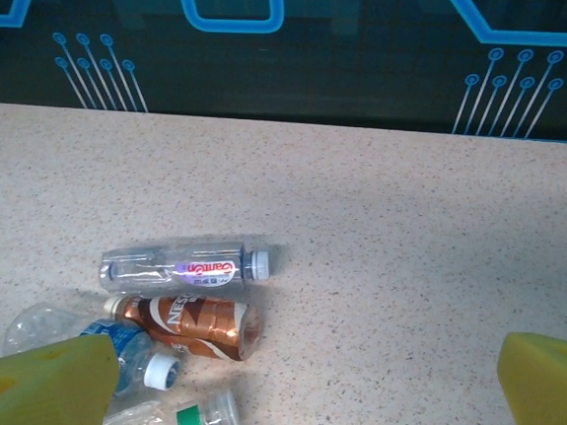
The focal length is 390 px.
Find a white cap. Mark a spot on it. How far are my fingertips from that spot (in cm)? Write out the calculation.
Where the fingertips would meet: at (305, 353), depth ≈ 9.3 cm
White cap: at (164, 366), depth ≈ 35.0 cm
Forward = object depth - fingertip depth = 35.0 - 9.3 = 25.7 cm
Right of the fingertips ≈ -12.6 cm
Down from the fingertips ≈ 10.8 cm
Total distance = √(forward² + right² + down²) = √(25.7² + (-12.6)² + 10.8²) = 30.6 cm
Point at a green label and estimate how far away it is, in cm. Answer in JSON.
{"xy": [190, 423], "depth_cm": 31.9}
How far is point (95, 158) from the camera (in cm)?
57.9
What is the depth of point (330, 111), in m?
0.600
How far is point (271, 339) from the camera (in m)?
0.408
